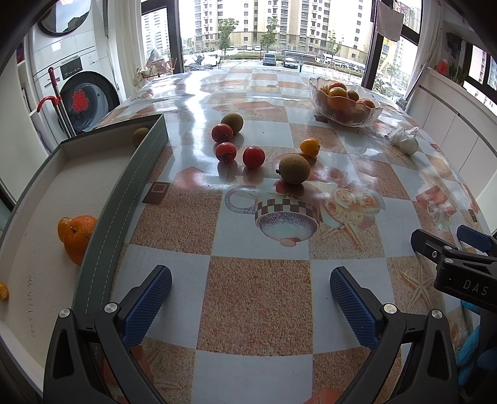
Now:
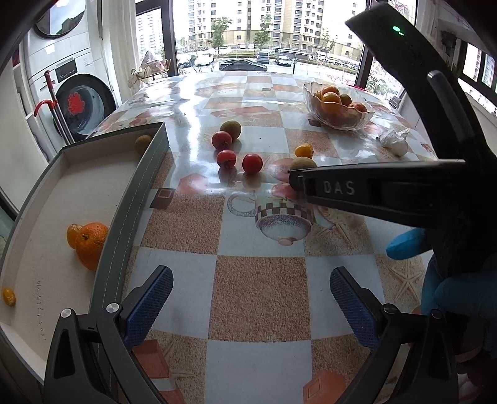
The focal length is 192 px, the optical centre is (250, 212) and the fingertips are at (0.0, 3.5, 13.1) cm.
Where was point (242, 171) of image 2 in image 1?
[243, 165]
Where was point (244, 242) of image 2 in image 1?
[241, 242]
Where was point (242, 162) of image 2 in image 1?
[242, 155]
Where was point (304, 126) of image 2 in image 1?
[310, 122]
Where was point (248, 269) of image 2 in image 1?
[245, 273]
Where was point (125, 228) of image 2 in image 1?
[116, 222]
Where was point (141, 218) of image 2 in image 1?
[134, 213]
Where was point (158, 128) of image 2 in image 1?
[156, 120]
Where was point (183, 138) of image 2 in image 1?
[183, 132]
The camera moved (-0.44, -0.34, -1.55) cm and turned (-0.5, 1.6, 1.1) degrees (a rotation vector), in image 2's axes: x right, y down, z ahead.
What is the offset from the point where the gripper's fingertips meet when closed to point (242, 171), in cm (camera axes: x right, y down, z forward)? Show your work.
In image 1: (243, 165)
Lens distortion: small
With the camera's turn undone = (243, 165) rotated by (0.5, -1.6, -1.1) degrees = (237, 163)
Disparity in y = 163 - 171 = -8 px, too small to triangulate
Depth ≈ 19.3 cm
Right of the camera = (x - centre x) · depth / focal length = (242 - 250) · 19.3 / 192 = -0.8 cm
Down from the camera = (y - centre y) · depth / focal length = (171 - 212) · 19.3 / 192 = -4.1 cm
Offset = (right, down, depth) - fingertips = (-0.8, -4.1, 19.3) - (0.0, 3.5, 13.1) = (-0.8, -7.6, 6.2) cm
Is that point where the fingertips would close? no
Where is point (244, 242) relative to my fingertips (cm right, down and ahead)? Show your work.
In image 1: (241, 242)
Lens distortion: small
With the camera's turn undone = (241, 242) rotated by (0.5, -1.6, -1.1) degrees = (236, 241)
Disparity in x = 236 - 244 = -8 px, too small to triangulate
Depth ≈ 14.5 cm
Right of the camera = (x - centre x) · depth / focal length = (244 - 250) · 14.5 / 192 = -0.5 cm
Down from the camera = (y - centre y) · depth / focal length = (242 - 212) · 14.5 / 192 = 2.3 cm
Offset = (right, down, depth) - fingertips = (-0.5, 2.3, 14.5) - (0.0, 3.5, 13.1) = (-0.5, -1.2, 1.4) cm
Is that point where the fingertips would close? no
